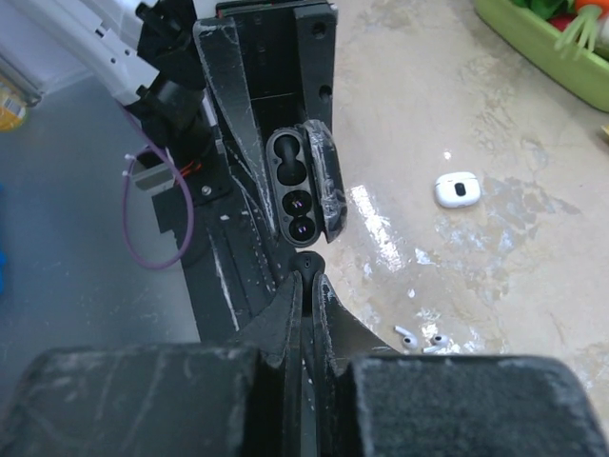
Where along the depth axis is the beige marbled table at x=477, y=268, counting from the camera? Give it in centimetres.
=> ~44.4 cm
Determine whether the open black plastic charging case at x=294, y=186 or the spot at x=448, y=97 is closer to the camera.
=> the open black plastic charging case at x=294, y=186
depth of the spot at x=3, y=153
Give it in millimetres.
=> ~634 mm
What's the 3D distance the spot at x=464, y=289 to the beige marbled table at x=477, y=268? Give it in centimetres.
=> ~3.1 cm
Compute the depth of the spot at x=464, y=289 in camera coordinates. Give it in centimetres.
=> ~43.7 cm
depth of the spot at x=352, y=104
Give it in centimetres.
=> ~56.6 cm
